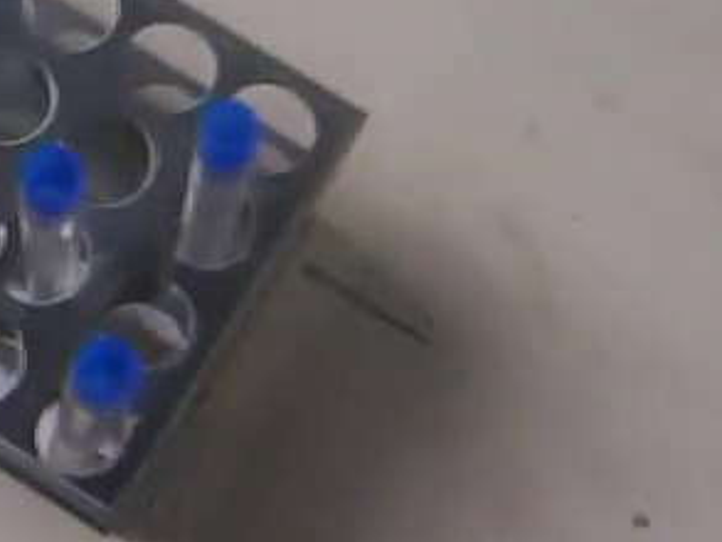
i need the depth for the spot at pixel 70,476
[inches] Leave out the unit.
9.8
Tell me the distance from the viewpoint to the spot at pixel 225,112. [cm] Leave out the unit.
24.2
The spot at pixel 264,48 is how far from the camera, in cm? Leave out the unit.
37.9
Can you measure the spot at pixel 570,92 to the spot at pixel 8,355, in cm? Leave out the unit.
20.7
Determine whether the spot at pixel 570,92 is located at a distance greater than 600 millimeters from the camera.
No.
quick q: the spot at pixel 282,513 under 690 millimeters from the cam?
Yes.
